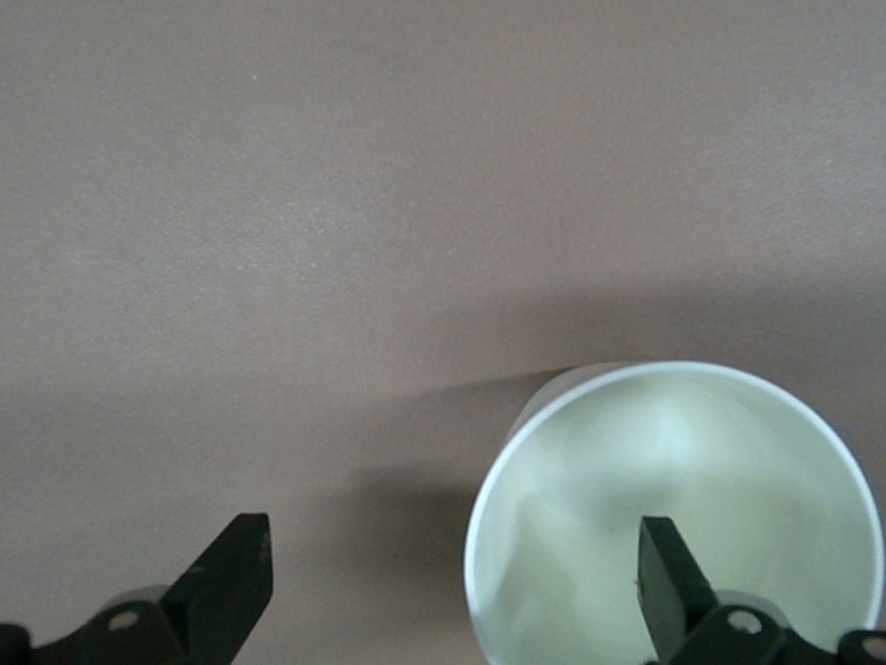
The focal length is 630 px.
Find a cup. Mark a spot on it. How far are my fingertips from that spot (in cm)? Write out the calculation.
Where the fingertips would meet: pixel (454, 551), depth ≈ 16.4 cm
Cup: pixel (699, 444), depth ≈ 19.0 cm
Ahead = object depth - fingertip depth = 19.0 - 16.4 = 2.6 cm
Right of the fingertips ≈ 7.3 cm
Down from the fingertips ≈ -2.3 cm
Distance = √(ahead² + right² + down²) = √(2.6² + 7.3² + (-2.3)²) = 8.1 cm
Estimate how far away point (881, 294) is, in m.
0.195
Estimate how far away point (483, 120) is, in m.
0.194
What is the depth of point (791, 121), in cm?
19.3
